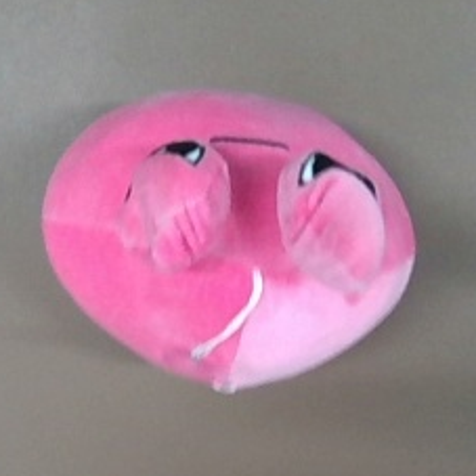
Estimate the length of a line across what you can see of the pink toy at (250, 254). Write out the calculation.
Real size: about 16.4 cm
Endpoints: (101, 118), (349, 345)
Apparent size = sqrt((349 - 101)^2 + (345 - 118)^2) = 336 px
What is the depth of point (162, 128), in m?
0.367
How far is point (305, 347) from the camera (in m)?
0.389
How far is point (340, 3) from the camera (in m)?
0.459
